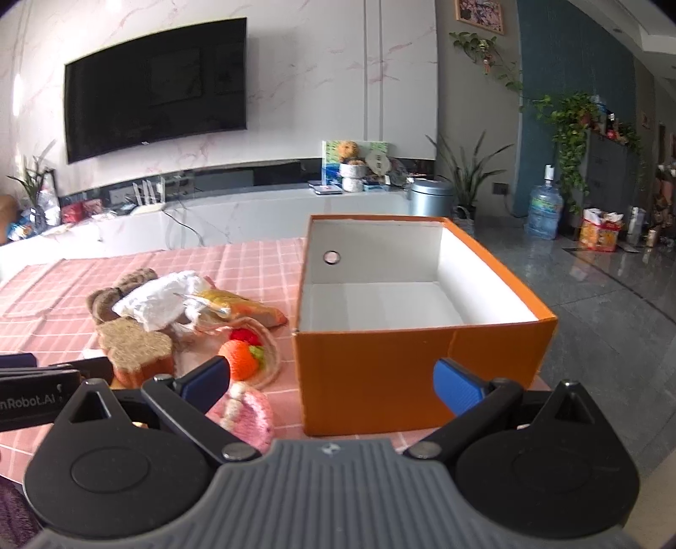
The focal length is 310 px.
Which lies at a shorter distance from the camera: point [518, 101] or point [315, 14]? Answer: Point [315, 14].
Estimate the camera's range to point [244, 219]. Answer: Around 5.4 feet.
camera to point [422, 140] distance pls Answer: Around 6.2 feet.
